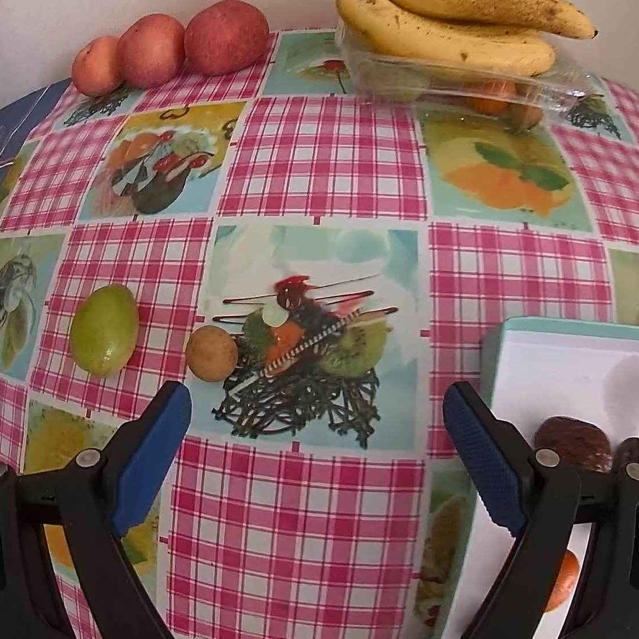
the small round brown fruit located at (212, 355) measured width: 2.5 centimetres
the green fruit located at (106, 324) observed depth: 15.5 centimetres
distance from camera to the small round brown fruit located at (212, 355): 15.5 centimetres
